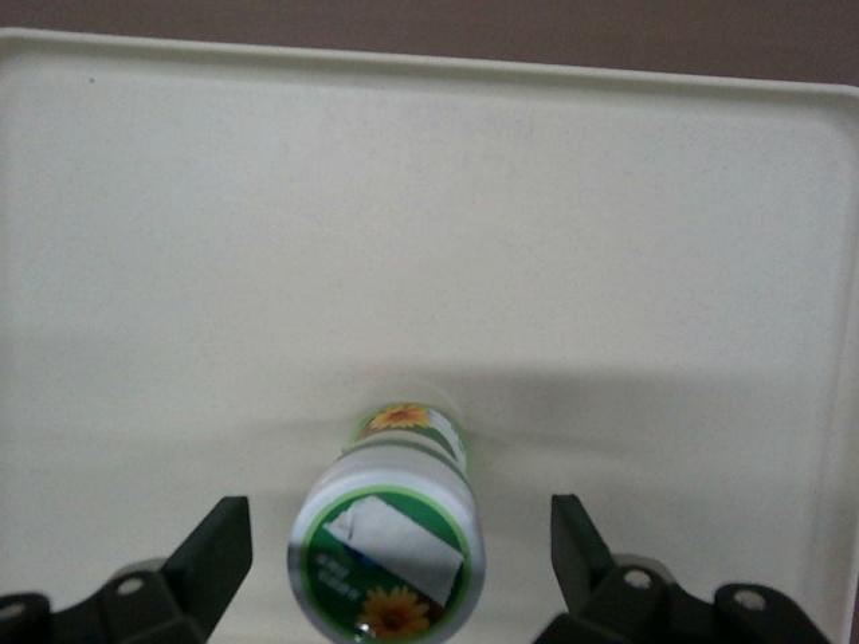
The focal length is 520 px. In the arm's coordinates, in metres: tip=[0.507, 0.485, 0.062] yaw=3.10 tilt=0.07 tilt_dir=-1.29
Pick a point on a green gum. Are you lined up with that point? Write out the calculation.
Green gum: at (392, 545)
Where the gripper would land: (403, 500)
Gap right in the picture ≈ -0.001 m
Gap up in the picture ≈ -0.002 m
Picture right, in the arm's axes = (cos(yaw), sin(yaw)) = (cos(3.10), sin(3.10)) = (-0.999, 0.042)
Picture up, in the arm's axes = (-sin(yaw), cos(yaw)) = (-0.042, -0.999)
Move = gap right × picture right + gap up × picture up = -0.001 × (-0.999, 0.042) + (-0.002) × (-0.042, -0.999) = (0.001, 0.002) m
Goal = tip + move = (0.507, 0.485) + (0.001, 0.002) = (0.508, 0.487) m
Distance to move = √(0.001² + 0.002²) = 0.002 m
Lined up (within 0.02 m)? 0.002 < 0.02, so yes
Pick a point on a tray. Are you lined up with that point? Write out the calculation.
Tray: at (644, 242)
Where the gripper would land: (403, 500)
Gap right in the picture ≈ 0.096 m
Gap up in the picture ≈ 0.080 m
Picture right, in the arm's axes = (cos(yaw), sin(yaw)) = (cos(3.10), sin(3.10)) = (-0.999, 0.042)
Picture up, in the arm's axes = (-sin(yaw), cos(yaw)) = (-0.042, -0.999)
Move = gap right × picture right + gap up × picture up = 0.096 × (-0.999, 0.042) + 0.080 × (-0.042, -0.999) = (-0.099, -0.076) m
Goal = tip + move = (0.507, 0.485) + (-0.099, -0.076) = (0.408, 0.409) m
Distance to move = √((-0.099)² + (-0.076)²) = 0.125 m
Lined up (within 0.02 m)? 0.125 ≥ 0.02, so no
